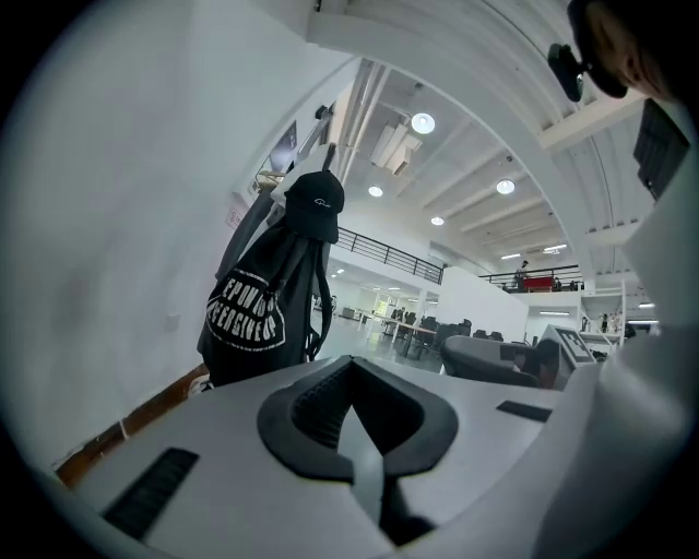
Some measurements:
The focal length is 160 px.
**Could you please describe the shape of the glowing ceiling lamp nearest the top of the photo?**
The lamp looks round.

**Length of the straight line joining the cap near x=316, y=205 and the bag near x=256, y=316 (millimeters)?**
approximately 310 millimeters

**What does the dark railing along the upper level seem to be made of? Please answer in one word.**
Metal

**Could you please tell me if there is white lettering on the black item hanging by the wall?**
Yes, there is white lettering.

